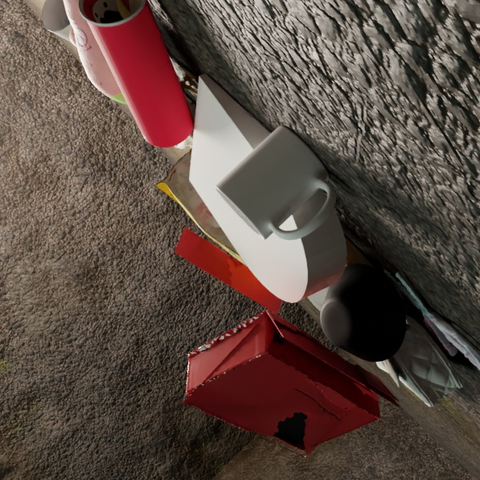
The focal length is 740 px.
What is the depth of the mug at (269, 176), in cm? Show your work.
Endpoints: (249, 153), (319, 226)
True size ≈ 10.0 cm
Apparent size = √((319 - 249)² + (226 - 153)²) = 101 px
Depth = focal length · true size / apparent size = 740 · 10.0 / 101 = 73.3 cm
